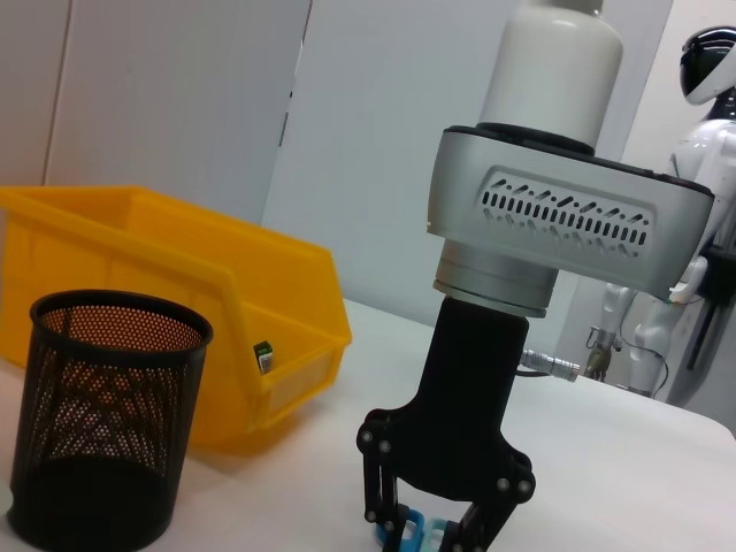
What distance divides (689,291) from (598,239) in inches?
69.78

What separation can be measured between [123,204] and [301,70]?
388mm

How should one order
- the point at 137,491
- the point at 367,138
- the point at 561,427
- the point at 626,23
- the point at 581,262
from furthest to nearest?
the point at 367,138, the point at 626,23, the point at 561,427, the point at 137,491, the point at 581,262

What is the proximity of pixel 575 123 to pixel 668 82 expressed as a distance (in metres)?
2.33

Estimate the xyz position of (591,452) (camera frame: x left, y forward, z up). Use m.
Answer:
(-0.197, 0.600, -0.148)

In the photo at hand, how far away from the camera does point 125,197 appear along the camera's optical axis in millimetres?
572

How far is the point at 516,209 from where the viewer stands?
28.7 centimetres

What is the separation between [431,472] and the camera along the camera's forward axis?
1.082 feet

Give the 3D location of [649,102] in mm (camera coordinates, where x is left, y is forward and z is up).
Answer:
(-969, 2370, 591)

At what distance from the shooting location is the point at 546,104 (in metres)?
0.29

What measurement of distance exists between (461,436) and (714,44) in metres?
2.00

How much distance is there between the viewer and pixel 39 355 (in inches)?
12.29

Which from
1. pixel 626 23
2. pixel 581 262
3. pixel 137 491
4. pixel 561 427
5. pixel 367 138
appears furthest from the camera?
pixel 367 138

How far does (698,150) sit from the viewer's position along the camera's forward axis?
1902 millimetres

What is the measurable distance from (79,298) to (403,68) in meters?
0.58

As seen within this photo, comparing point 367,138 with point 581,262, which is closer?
point 581,262

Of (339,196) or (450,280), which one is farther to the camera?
(339,196)

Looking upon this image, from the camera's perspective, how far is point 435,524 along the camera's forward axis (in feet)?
1.36

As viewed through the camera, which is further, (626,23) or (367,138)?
(367,138)

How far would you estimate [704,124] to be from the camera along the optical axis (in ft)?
6.40

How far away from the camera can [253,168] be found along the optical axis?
85.7cm

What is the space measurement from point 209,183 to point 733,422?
5.914ft

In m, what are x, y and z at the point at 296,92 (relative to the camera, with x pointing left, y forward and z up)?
(0.081, 0.888, 0.236)
